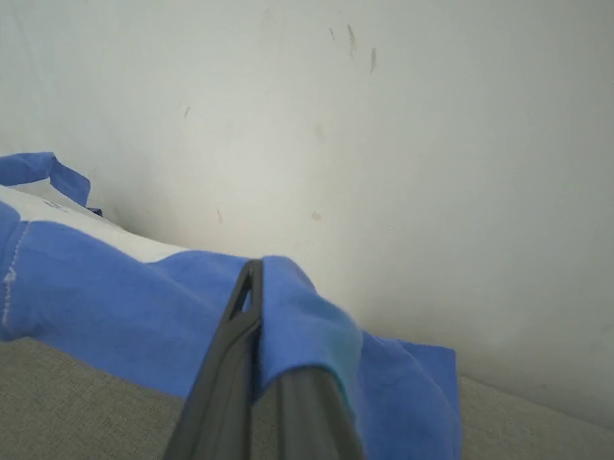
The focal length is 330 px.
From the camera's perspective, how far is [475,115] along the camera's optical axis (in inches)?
8.86

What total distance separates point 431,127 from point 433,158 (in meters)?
0.023

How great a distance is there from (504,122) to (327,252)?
0.189 metres

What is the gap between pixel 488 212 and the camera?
10.36 inches

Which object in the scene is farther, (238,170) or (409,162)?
(238,170)

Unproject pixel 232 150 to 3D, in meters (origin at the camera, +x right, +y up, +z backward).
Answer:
(-0.073, 0.077, -0.312)

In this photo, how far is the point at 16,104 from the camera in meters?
0.389

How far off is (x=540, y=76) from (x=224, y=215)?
29.5 cm

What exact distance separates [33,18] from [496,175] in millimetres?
450

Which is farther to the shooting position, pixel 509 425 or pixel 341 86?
pixel 509 425

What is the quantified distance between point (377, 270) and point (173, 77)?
0.265 meters

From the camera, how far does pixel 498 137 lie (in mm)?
229

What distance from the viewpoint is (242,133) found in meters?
0.296

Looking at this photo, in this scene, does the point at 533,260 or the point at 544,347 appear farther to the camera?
the point at 544,347

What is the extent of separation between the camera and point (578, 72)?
194 mm

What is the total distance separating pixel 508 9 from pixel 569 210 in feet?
0.453

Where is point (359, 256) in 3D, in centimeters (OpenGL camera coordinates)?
(5.0, -2.7, -33.7)

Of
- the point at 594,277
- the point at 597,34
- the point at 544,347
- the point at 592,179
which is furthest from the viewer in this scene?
the point at 544,347

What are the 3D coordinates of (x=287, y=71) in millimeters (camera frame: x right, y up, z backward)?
(-15, 119, -247)

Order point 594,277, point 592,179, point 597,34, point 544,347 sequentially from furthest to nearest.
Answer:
point 544,347
point 594,277
point 592,179
point 597,34

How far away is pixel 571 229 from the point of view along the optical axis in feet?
0.817

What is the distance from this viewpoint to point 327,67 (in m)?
0.237

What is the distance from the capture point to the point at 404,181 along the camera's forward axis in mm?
271
